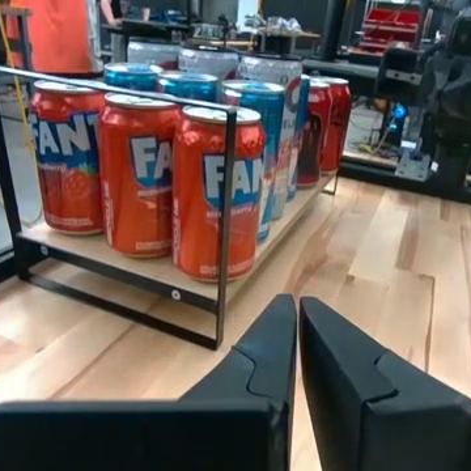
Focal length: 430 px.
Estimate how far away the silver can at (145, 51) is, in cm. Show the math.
Actual size ≈ 5.0 cm
Edges: (127, 48), (178, 58)
Size in the image = √((178 − 127)² + (58 − 48)²) = 52 px
Depth = focal length × actual size ÷ size in the image = 430 × 5.0 ÷ 52 = 41.3 cm
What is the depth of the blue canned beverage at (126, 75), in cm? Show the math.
Actual size ≈ 4.5 cm
Edges: (104, 74), (156, 78)
Size in the image = √((156 − 104)² + (78 − 74)²) = 52 px
Depth = focal length × actual size ÷ size in the image = 430 × 4.5 ÷ 52 = 37.2 cm
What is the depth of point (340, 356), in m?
0.072
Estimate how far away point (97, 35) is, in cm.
480.8
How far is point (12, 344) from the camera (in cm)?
30.6
